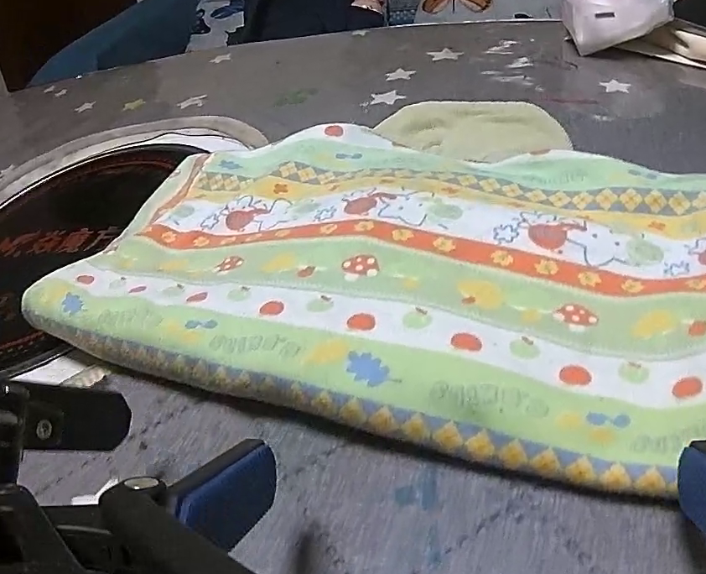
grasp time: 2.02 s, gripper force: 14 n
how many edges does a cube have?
12 edges
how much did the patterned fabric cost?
i can't tell its price from a photo.
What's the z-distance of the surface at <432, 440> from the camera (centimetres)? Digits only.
17.7
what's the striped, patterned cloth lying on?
a grey surface with stars on it
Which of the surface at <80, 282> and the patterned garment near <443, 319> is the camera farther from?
surface at <80, 282>
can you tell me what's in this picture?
a colourful striped cloth with mushroom and leaf prints lies on a grey star-patterned surface, with dark gripper parts at the edges and a round black thing with red writing on the left.
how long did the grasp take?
2.02 s
